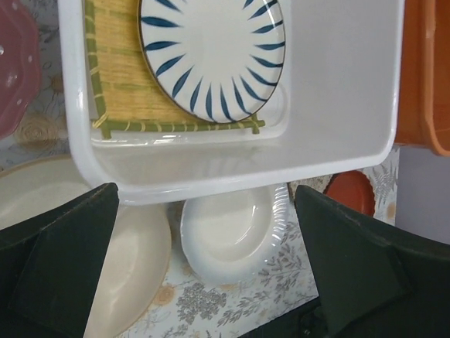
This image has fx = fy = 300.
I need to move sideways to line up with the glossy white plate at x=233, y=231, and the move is 4 centimetres to the right.
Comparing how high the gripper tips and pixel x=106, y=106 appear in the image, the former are lower.
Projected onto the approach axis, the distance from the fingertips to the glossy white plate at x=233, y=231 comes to 12 centimetres.
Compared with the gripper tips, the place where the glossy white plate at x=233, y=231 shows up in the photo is lower.
